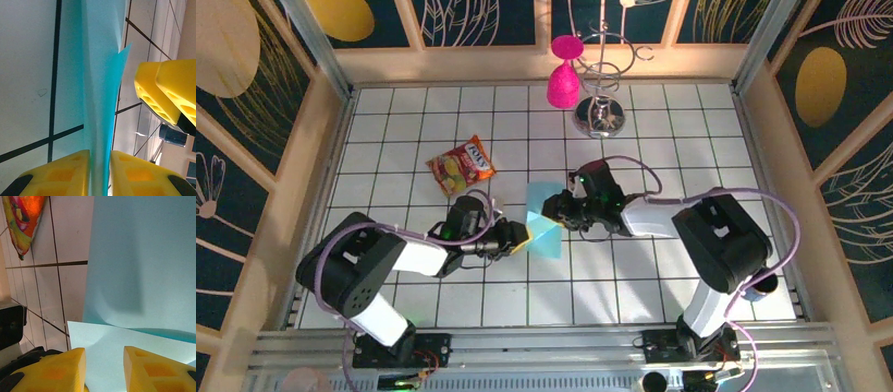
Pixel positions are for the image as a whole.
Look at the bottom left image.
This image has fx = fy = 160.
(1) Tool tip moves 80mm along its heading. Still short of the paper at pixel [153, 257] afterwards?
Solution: No
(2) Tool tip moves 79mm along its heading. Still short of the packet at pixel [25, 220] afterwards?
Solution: Yes
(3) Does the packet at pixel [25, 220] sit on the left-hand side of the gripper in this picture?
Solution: Yes
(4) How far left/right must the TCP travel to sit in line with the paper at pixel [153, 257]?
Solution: Roughly 3.2cm to the right for the paper at pixel [153, 257].
